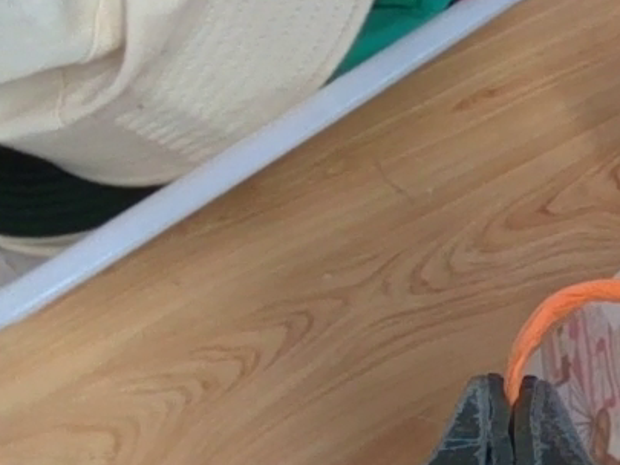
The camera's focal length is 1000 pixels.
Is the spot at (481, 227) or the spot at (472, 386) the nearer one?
spot at (472, 386)

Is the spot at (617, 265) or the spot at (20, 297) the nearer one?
spot at (20, 297)

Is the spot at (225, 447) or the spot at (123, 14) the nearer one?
spot at (123, 14)

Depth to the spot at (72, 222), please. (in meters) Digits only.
0.47

